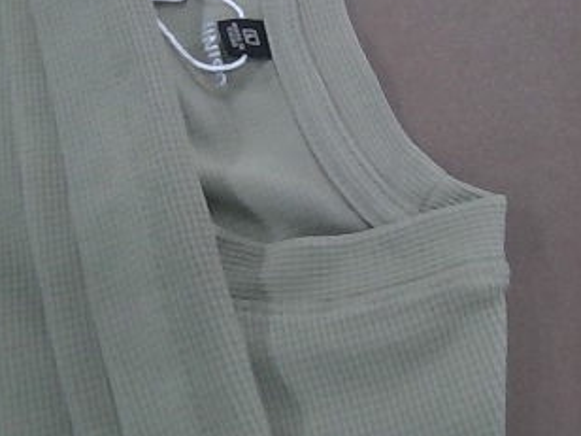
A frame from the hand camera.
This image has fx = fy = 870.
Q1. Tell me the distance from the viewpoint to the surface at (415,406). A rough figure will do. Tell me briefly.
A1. About 22 cm.

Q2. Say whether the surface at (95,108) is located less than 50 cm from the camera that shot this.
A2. Yes

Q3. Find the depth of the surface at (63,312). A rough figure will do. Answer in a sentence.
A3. I'd estimate 25 cm.

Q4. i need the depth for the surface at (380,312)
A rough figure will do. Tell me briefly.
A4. Looks like 23 cm.

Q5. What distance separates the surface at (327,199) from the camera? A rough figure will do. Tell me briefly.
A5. Somewhere near 25 cm.

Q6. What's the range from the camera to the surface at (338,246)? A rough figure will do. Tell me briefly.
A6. Depth: 24 cm.

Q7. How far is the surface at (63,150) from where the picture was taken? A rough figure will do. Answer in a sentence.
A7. It's 27 cm away.

